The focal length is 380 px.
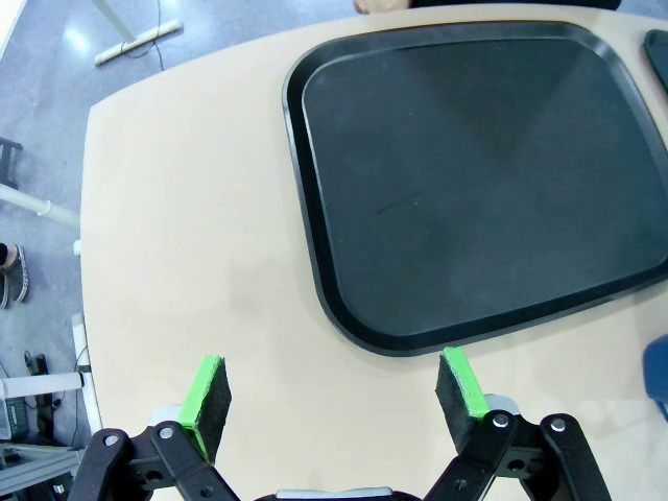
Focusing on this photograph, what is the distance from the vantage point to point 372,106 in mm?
287

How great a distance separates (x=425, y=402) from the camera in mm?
248

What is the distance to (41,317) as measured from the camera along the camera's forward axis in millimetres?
1216

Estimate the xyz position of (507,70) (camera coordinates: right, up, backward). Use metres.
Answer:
(0.155, 0.165, -0.283)

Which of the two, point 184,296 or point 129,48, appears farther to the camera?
point 129,48

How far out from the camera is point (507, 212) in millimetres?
262

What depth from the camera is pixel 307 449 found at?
250mm

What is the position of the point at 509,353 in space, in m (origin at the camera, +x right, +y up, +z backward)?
(0.127, -0.070, -0.247)

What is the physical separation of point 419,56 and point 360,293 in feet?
0.688

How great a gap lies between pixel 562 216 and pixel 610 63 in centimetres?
19.7

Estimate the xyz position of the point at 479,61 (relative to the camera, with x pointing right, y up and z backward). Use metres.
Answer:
(0.129, 0.173, -0.287)

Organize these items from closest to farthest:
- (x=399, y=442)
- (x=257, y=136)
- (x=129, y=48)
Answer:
(x=399, y=442)
(x=257, y=136)
(x=129, y=48)

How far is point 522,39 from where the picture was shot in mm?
287

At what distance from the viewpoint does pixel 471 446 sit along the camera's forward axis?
0.080 meters

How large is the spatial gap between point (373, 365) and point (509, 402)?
166 millimetres

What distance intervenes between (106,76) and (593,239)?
75.54 inches

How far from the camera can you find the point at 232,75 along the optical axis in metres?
0.311

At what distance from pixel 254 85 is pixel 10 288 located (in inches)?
66.09

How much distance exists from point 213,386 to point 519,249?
0.229 m

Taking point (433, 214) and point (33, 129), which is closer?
point (433, 214)

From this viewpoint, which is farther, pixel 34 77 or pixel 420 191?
pixel 34 77

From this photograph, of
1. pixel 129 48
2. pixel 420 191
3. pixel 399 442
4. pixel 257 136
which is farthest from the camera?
pixel 129 48

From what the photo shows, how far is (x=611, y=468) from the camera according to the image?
0.712 feet
